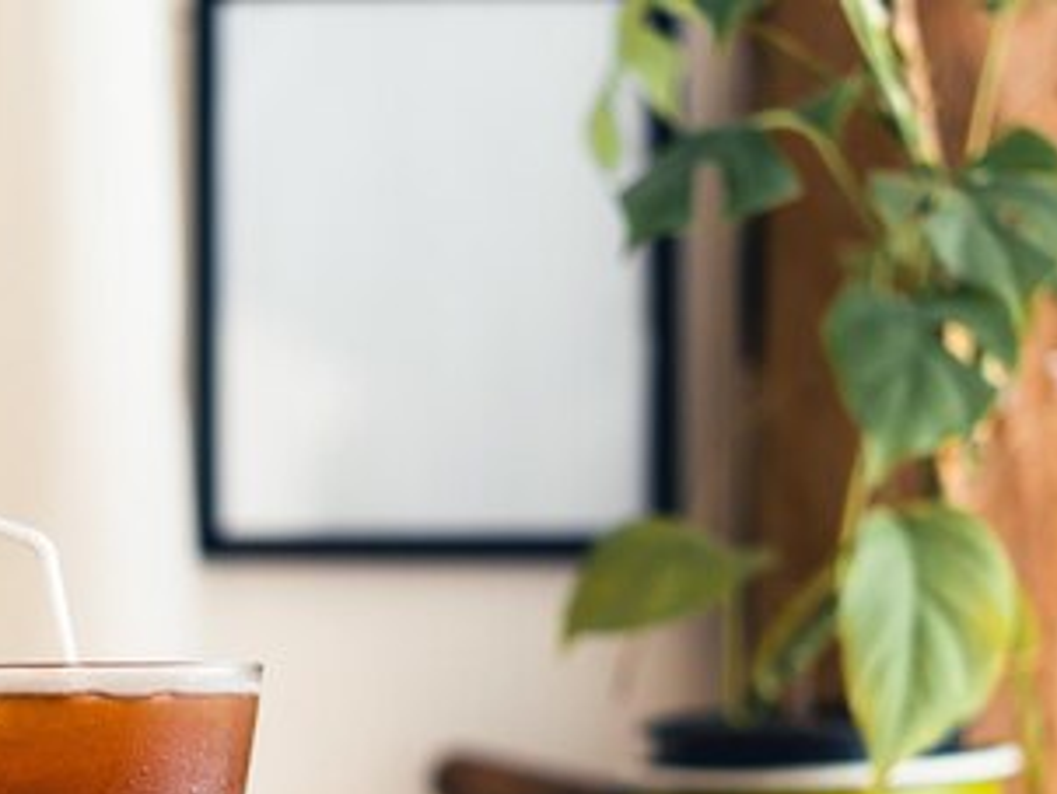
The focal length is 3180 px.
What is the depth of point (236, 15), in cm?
136.2
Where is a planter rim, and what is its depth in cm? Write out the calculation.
Location: (841, 774)
Opposite edges: (642, 785), (1023, 764)
Apparent size = sqrt((1023 - 642)**2 + (785 - 764)**2) = 382 px
Real size ~ 13.8 cm
Distance from the camera = focal length * real size / apparent size = 3180 * 13.8 / 382 = 114.9 cm
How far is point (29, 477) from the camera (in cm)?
134.3
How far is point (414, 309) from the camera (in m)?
1.365
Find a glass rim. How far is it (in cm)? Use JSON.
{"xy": [106, 676], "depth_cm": 84.9}
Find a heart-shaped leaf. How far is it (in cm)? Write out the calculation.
Location: (922, 624)
Opposite edges: (894, 764), (943, 505)
Apparent size = sqrt((943 - 894)**2 + (764 - 505)**2) = 264 px
Real size ~ 8.9 cm
Distance from the camera = focal length * real size / apparent size = 3180 * 8.9 / 264 = 107.2 cm
